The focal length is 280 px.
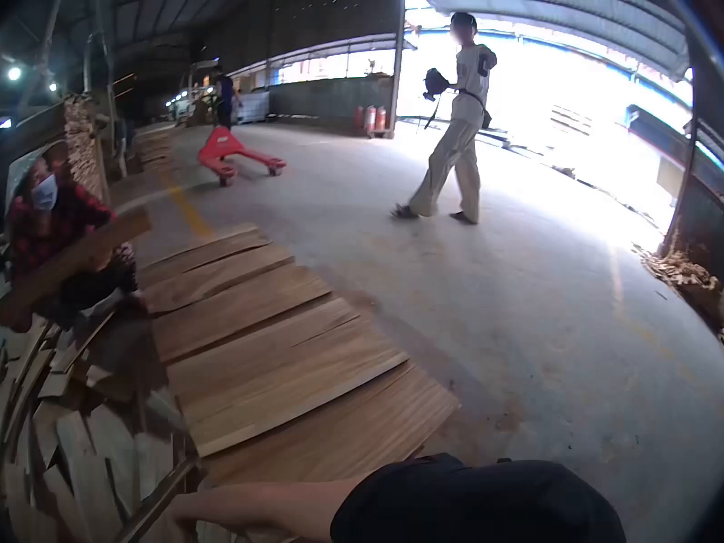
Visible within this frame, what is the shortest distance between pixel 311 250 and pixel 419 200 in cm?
87.5

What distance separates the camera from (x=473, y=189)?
1919mm

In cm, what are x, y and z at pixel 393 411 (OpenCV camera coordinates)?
(6.6, 28.2, 51.1)

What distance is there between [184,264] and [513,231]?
2116mm

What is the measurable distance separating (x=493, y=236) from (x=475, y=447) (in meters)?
1.563

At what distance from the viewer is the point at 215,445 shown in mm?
365

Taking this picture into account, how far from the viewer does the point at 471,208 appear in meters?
1.988

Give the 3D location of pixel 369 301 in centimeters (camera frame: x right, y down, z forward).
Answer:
(3.2, 12.9, 119.7)

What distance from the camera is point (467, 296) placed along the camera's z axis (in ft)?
4.010

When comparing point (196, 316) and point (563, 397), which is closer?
point (196, 316)

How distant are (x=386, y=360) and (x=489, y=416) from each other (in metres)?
0.453

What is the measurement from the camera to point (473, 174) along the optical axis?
6.044ft

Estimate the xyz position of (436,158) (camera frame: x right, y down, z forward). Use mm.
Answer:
(490, -728, 1652)

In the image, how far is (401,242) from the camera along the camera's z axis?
163.6cm

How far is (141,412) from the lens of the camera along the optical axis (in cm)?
55.5

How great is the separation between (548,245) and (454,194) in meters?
0.838

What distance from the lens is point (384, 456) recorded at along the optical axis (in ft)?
1.394

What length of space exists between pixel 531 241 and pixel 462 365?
139.4 centimetres

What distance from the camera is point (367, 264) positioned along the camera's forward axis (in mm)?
1415
